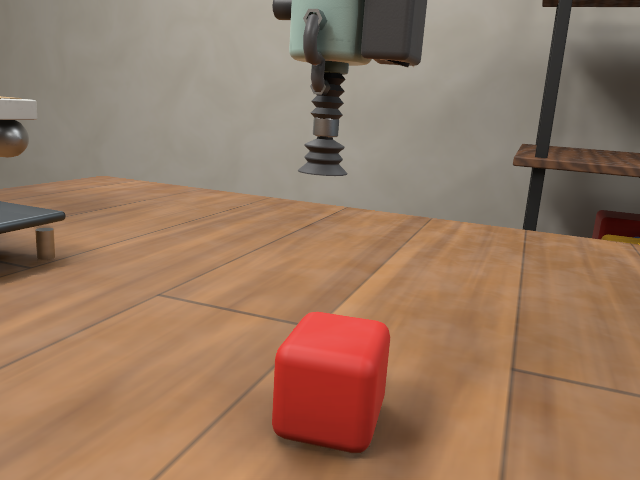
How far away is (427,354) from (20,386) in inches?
9.84

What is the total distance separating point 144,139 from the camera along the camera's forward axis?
338.7cm

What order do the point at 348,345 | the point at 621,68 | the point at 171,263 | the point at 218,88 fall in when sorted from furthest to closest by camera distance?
the point at 218,88, the point at 621,68, the point at 171,263, the point at 348,345

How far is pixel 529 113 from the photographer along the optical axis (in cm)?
258.7

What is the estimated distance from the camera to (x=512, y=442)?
0.28 meters

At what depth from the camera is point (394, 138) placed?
2.84 metres

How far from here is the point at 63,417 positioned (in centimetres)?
27.9

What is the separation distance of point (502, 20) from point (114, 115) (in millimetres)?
2306

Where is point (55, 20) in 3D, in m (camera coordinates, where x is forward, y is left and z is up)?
(3.448, 1.650, 1.369)

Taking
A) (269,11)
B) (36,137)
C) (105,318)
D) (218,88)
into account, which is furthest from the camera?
(36,137)

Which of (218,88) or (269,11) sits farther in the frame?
(218,88)

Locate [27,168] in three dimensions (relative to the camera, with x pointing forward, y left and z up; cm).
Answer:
(377.6, 199.8, 48.8)

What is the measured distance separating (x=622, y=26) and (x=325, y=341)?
2.67 metres

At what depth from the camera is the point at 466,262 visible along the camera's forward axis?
622 millimetres

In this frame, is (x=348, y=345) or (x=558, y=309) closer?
(x=348, y=345)

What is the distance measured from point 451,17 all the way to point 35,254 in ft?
8.23

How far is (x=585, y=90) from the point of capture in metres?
2.49

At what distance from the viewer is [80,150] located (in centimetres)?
358.2

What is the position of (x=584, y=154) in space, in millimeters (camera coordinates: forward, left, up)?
(1942, -929, 300)

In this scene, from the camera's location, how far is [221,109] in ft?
10.36

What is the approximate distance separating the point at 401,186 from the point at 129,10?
191.3cm

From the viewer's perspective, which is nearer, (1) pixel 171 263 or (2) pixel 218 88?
(1) pixel 171 263

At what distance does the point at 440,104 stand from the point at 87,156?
2.26 meters
